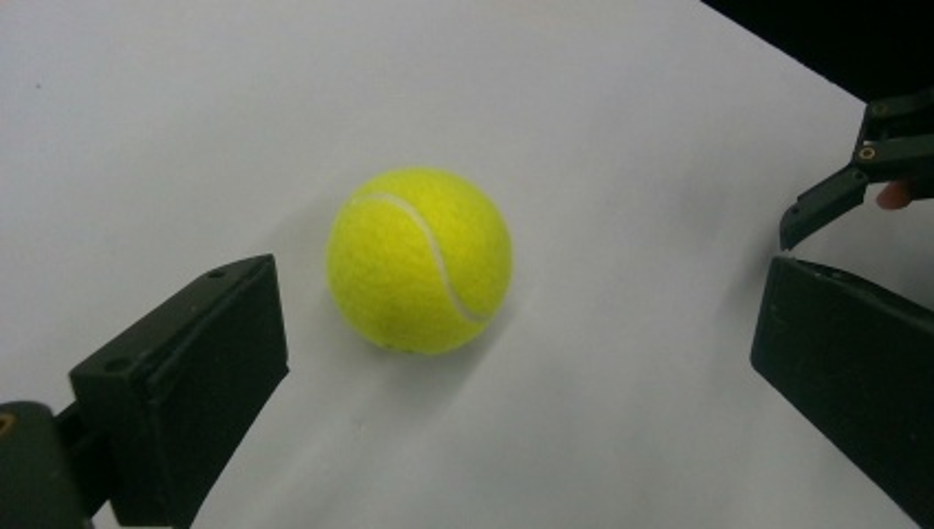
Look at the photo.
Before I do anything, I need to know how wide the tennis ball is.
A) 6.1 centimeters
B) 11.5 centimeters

A

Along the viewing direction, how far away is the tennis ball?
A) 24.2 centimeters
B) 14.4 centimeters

B

